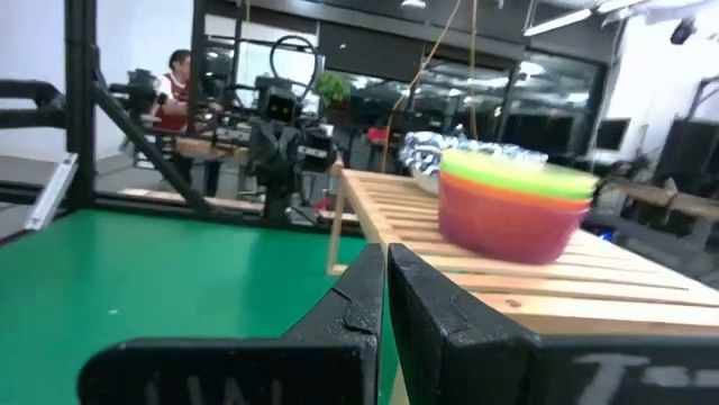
The spot at (563, 57) is how far from the camera?
(1) 2.68 m
(2) 4.91 m
1

The spot at (698, 59) — depth?
(1) 2.53 m
(2) 18.15 m
(3) 9.42 m
(4) 4.88 m
1

Which is closer to the camera if you compare the spot at (644, 111) and the spot at (202, 369)?
(1) the spot at (644, 111)
(2) the spot at (202, 369)
2

depth of the spot at (324, 329)
(1) 0.04 m
(2) 0.06 m
2

